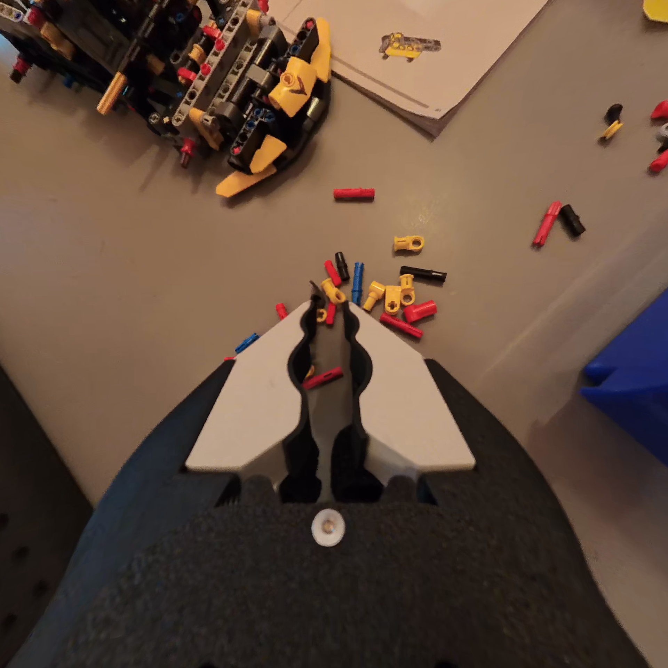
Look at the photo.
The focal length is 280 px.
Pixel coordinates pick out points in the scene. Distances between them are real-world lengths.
Prompt: From the spot at pixel (342, 423), how far is the spot at pixel (3, 573)?
Response: roughly 19.6 centimetres

Prompt: For the log: distance between the spot at pixel (478, 140) and the spot at pixel (422, 174)?
Response: roughly 3.5 centimetres

Prompt: Depth of the spot at pixel (478, 140) from the viewer?
Response: roughly 15.7 centimetres

Prompt: Need depth of the spot at pixel (3, 573) from the camera.
Response: roughly 14.9 centimetres

Prompt: What depth would a depth sensor at the camera report for the spot at pixel (300, 30)?
Response: roughly 15.5 centimetres

Prompt: At what distance from the camera does the spot at pixel (39, 287) appear?
Response: roughly 19.2 centimetres

